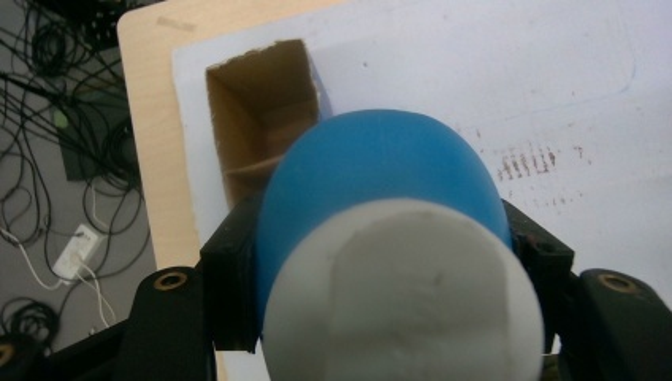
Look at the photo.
Query: Work out whether pixel <482, 15> or the white cap at <404, 292> is the more distant one. Tell me briefly.
Result: Of pixel <482, 15> and the white cap at <404, 292>, the one sitting further away is pixel <482, 15>.
Query: Is pixel <493, 78> nearer to the camera than pixel <317, 89>, or the other way round? Tell me briefly.
Result: For pixel <317, 89> versus pixel <493, 78>, closer to the camera is pixel <317, 89>.
Query: Measure how far pixel <173, 19> and the white cap at <404, 292> are from each other. Tell me briefly.
Result: The distance separating pixel <173, 19> and the white cap at <404, 292> is roughly 59.8 cm.
Query: Give the 3D distance separating pixel <317, 89> and pixel <344, 29>. Tell me briefly.
Result: From pixel <317, 89> to pixel <344, 29> it is 20.4 cm.
Query: Is pixel <126, 121> nearer to the camera than pixel <173, 19>, or the other way round? Tell me briefly.
Result: Checking pixel <173, 19> against pixel <126, 121>, the one with less depth is pixel <173, 19>.
